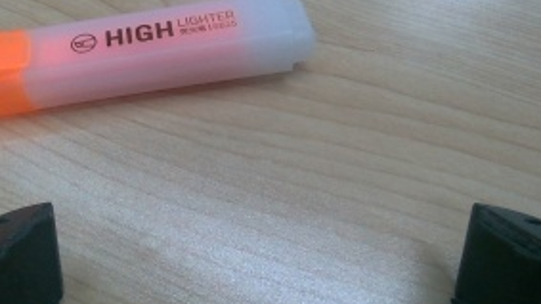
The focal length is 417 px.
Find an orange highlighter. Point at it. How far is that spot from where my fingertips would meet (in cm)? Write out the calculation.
Where the fingertips would meet: pixel (253, 218), depth ≈ 11.2 cm
Orange highlighter: pixel (94, 56), depth ≈ 11.3 cm
Forward = object depth - fingertip depth = 11.3 - 11.2 = 0.1 cm
Right of the fingertips ≈ -4.3 cm
Down from the fingertips ≈ -4.4 cm
Straight-line distance = √(forward² + right² + down²) = √(0.1² + (-4.3)² + (-4.4)²) = 6.2 cm
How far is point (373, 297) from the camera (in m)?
0.098
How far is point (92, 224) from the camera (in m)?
0.106
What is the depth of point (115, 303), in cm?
9.7
